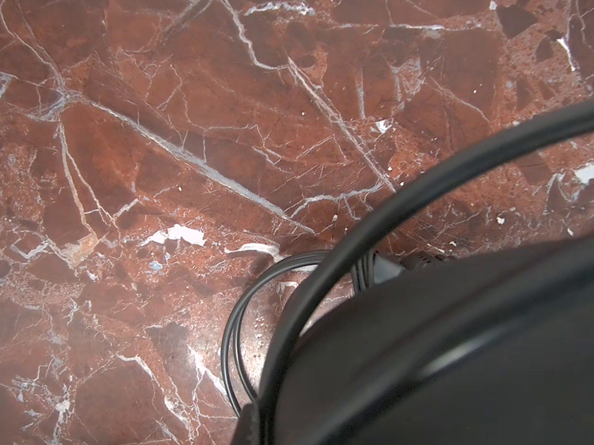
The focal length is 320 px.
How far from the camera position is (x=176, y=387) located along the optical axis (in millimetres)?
267

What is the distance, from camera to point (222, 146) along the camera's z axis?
0.866 ft

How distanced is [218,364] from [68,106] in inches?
9.48

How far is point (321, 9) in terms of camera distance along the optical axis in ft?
0.88

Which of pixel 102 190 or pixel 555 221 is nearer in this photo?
pixel 102 190

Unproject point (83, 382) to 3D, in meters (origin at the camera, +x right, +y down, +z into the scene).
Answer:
(-0.192, 0.134, 0.261)

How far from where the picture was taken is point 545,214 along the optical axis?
0.28 metres

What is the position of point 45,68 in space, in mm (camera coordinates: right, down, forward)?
(-208, -118, 252)

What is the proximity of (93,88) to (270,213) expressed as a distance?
0.17m

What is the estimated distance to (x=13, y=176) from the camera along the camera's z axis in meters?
0.25

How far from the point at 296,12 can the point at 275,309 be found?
0.23m

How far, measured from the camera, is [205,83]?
261 mm

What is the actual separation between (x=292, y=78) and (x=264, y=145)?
5.5 cm

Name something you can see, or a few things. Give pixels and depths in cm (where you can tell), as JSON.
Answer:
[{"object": "red marble tabletop", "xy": [114, 158], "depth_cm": 25.8}, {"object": "black cable", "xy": [407, 201]}]

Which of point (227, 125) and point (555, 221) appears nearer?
point (227, 125)

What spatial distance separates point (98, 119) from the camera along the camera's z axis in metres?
0.26

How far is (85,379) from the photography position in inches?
10.26
